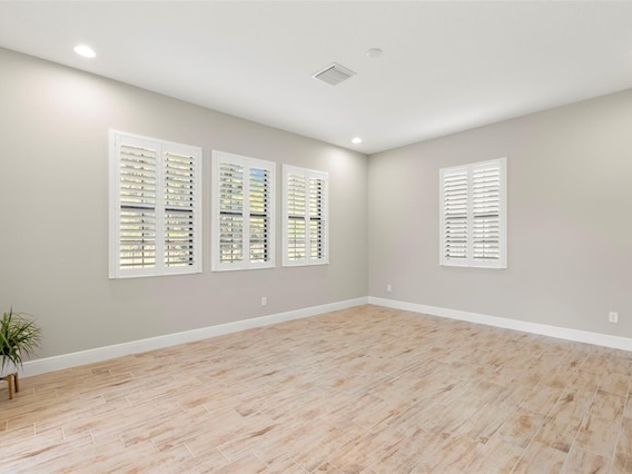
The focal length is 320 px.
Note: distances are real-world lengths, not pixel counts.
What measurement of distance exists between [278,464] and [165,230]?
295 centimetres

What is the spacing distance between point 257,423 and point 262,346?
1.68m

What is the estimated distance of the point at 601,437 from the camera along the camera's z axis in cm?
213

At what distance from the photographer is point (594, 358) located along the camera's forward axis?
3.53 m

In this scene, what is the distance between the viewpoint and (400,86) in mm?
3727

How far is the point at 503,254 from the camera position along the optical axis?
4.80 meters

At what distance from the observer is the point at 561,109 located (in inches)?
170

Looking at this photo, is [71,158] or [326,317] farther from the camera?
[326,317]

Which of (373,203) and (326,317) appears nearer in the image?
(326,317)

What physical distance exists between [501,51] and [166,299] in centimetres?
446

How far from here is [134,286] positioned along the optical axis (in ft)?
12.2

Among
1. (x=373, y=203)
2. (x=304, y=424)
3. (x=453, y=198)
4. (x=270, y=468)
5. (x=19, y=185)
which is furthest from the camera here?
(x=373, y=203)

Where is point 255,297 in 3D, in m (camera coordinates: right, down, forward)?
(-0.91, 0.90, 4.83)

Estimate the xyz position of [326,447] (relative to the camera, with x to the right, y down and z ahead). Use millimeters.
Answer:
(66, 1329, 2037)

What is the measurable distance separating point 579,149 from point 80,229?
19.8 feet

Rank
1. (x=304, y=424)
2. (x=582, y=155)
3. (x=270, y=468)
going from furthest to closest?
(x=582, y=155) > (x=304, y=424) > (x=270, y=468)

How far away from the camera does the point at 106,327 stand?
354 cm

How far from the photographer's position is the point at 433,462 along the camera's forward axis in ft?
6.24

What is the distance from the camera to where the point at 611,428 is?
87.5 inches

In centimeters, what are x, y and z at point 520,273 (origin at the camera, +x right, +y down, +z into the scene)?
(296, 52, 466)

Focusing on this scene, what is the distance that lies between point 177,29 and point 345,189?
4.02 metres

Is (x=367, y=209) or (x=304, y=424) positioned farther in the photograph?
(x=367, y=209)

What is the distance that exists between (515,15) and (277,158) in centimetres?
346
